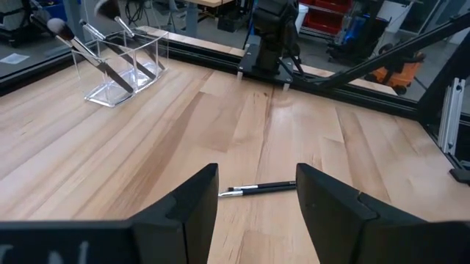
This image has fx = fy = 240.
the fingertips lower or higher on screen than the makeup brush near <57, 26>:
lower
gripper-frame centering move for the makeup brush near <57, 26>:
23.5 centimeters left / 8.1 centimeters up
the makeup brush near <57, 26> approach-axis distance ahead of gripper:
22.4 centimeters
